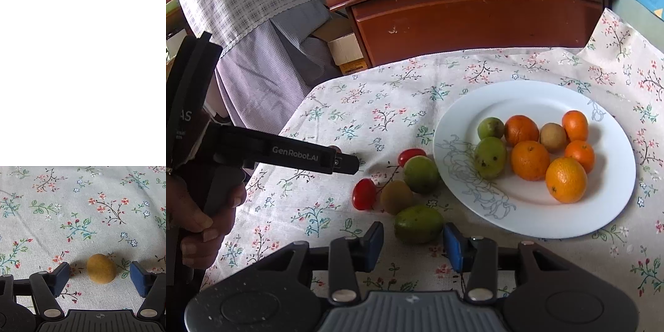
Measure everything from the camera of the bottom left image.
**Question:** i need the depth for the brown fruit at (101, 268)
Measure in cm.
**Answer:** 14.8 centimetres

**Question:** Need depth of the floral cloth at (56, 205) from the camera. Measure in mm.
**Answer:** 217 millimetres

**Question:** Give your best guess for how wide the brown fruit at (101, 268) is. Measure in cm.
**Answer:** 2.9 centimetres

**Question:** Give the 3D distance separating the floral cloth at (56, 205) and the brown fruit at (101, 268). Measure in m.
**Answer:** 0.114 metres

